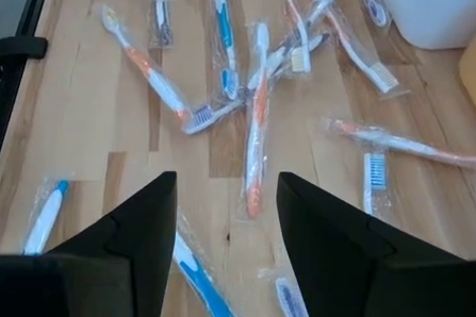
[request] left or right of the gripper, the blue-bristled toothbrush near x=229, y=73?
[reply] Right
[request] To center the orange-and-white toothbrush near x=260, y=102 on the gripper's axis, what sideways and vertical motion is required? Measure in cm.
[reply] Right 4.6 centimetres and down 3.1 centimetres
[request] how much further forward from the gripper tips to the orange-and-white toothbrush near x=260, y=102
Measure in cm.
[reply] About 19.5 centimetres
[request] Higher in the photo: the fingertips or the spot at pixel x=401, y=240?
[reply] The fingertips
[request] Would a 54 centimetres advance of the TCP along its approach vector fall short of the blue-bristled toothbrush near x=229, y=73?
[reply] No
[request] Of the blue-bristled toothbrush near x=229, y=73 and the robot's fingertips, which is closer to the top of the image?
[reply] The blue-bristled toothbrush near x=229, y=73
